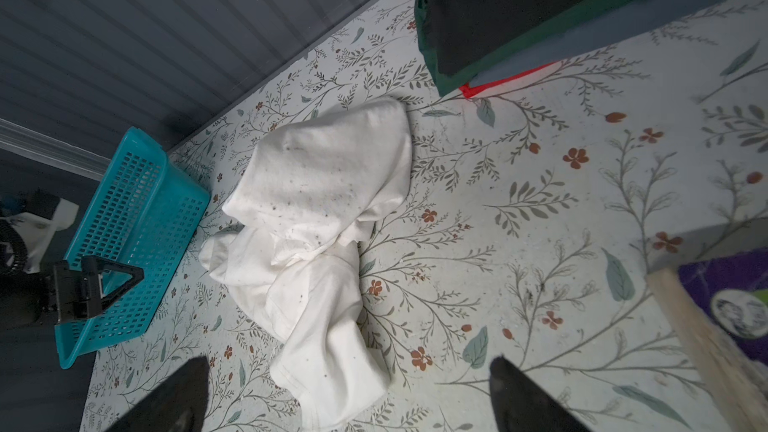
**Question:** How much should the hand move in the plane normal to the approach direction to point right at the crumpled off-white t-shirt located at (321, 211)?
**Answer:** Left: 2.5 centimetres; down: 4.2 centimetres

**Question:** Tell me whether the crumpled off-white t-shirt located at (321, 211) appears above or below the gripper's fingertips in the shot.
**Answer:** Above

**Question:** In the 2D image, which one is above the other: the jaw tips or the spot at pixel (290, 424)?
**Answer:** The jaw tips

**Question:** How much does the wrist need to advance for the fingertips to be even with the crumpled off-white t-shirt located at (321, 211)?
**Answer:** About 19.7 centimetres

